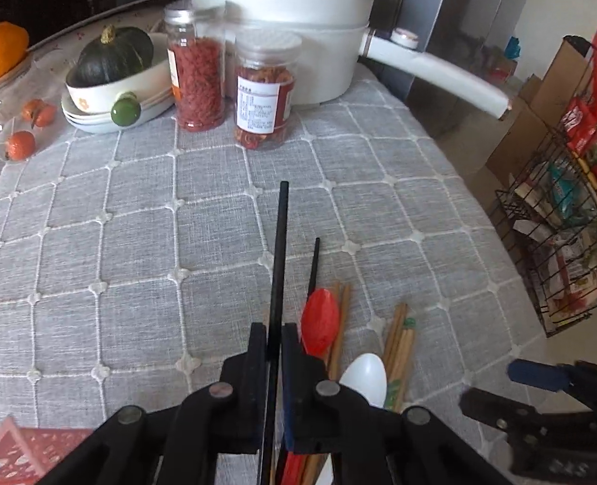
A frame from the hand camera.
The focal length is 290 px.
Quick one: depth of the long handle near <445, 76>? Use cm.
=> roughly 30.4 centimeters
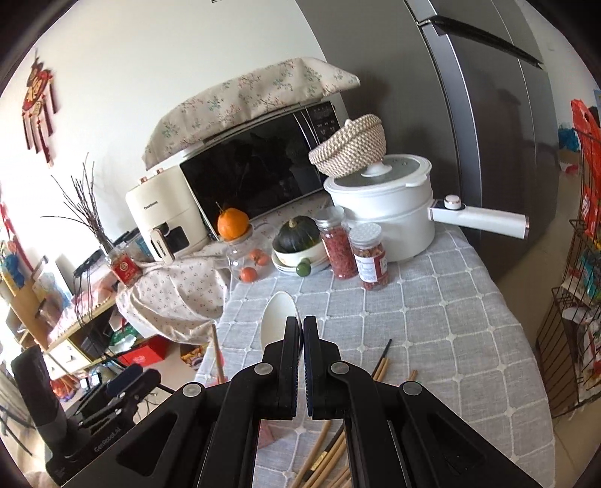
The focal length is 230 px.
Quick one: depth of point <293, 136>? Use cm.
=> roughly 54.3 centimeters
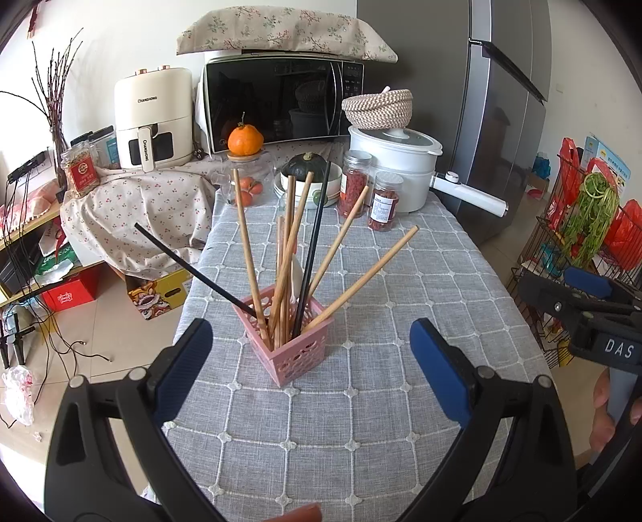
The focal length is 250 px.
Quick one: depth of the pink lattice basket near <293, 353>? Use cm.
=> roughly 22.7 centimeters
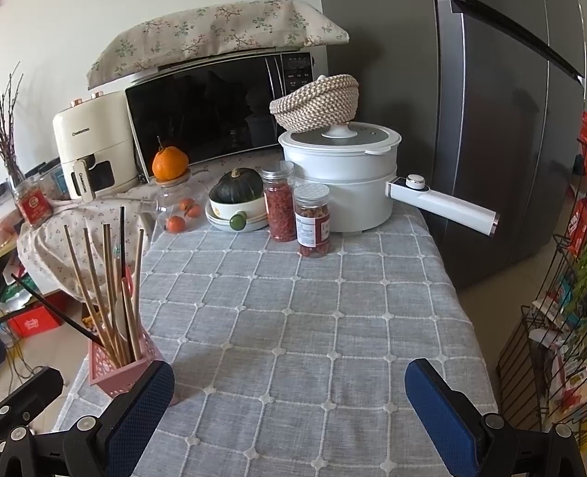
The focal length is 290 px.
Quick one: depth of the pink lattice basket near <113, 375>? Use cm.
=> roughly 21.7 centimeters
